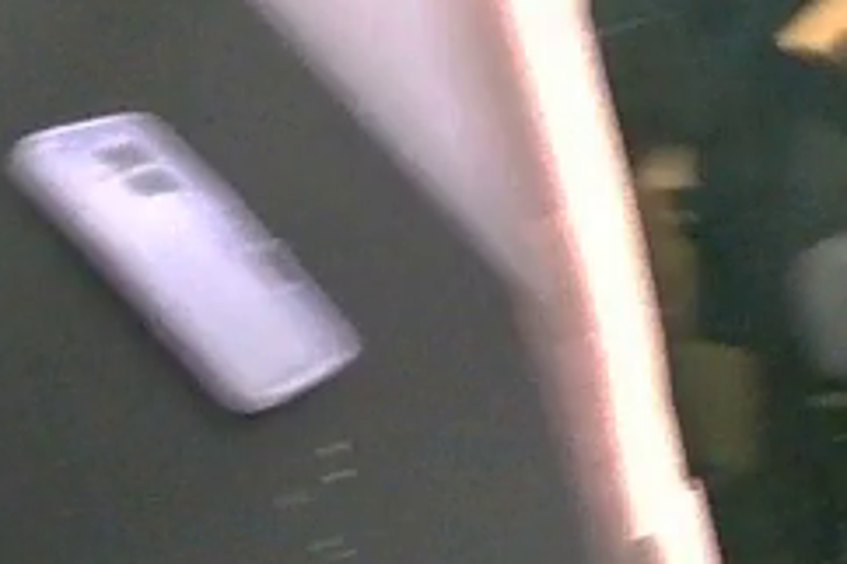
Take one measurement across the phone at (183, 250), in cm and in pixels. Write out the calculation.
Real size ≈ 15.7 cm
Edge pixels: (67, 125), (310, 387)
Size in pixels = sqrt((310 - 67)^2 + (387 - 125)^2) = 357 px
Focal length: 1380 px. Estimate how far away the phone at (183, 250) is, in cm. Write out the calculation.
Distance = focal length * real size / size in pixels = 1380 * 15.7 / 357 = 60.7 cm
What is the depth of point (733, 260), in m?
0.123
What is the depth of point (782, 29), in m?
0.122
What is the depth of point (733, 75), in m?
0.119
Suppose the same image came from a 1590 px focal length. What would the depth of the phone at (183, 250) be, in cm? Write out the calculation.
Distance = focal length * real size / size in pixels = 1590 * 15.7 / 357 = 69.9 cm
